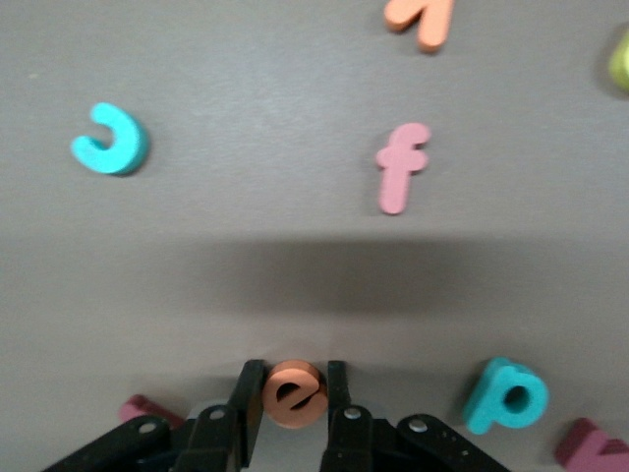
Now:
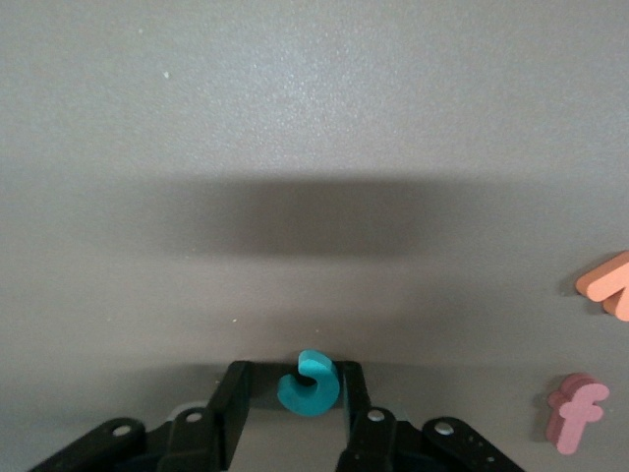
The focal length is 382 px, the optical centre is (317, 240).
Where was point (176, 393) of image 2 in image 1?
out of view
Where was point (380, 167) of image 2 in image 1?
out of view
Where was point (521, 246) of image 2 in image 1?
out of view
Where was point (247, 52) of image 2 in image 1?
out of view
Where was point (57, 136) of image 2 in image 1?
out of view
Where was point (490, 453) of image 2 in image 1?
on the gripper
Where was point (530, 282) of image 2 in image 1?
[336, 20]
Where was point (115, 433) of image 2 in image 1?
on the gripper
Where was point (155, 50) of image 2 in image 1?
out of view
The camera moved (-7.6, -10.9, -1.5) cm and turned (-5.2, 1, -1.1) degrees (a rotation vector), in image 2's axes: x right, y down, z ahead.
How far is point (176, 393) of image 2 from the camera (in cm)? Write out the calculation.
In image 1: out of view, so can't triangulate
Depth ≈ 15.7 cm
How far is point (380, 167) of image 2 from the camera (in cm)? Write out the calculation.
In image 1: out of view, so can't triangulate
Depth ≈ 13.7 cm
